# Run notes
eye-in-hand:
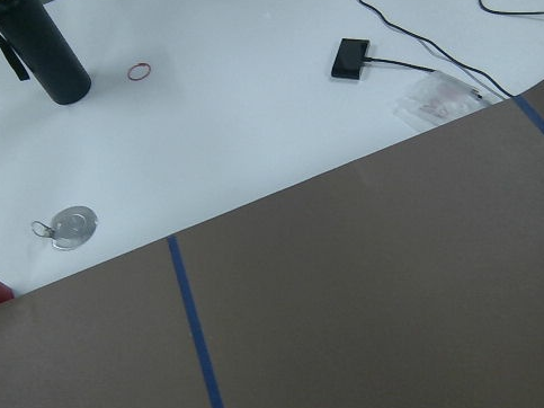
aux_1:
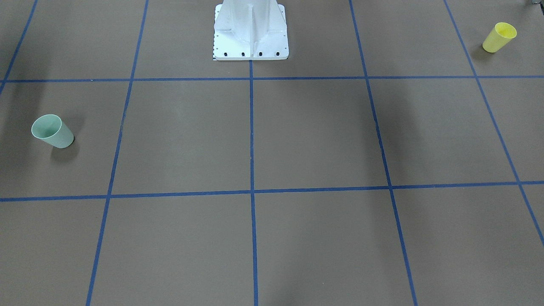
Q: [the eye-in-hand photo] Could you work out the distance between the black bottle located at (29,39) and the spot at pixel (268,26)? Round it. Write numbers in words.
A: Thirty-six centimetres
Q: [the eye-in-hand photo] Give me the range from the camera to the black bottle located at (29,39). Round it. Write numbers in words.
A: Seventy-five centimetres
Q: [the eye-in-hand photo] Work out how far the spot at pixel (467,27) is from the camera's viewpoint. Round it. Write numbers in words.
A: Seventy-seven centimetres
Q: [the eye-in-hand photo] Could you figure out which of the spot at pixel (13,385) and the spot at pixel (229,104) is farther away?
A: The spot at pixel (229,104)
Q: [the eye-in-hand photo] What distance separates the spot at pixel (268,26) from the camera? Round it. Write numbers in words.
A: Eighty-six centimetres
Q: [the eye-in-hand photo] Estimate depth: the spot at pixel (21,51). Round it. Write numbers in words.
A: Seventy-seven centimetres
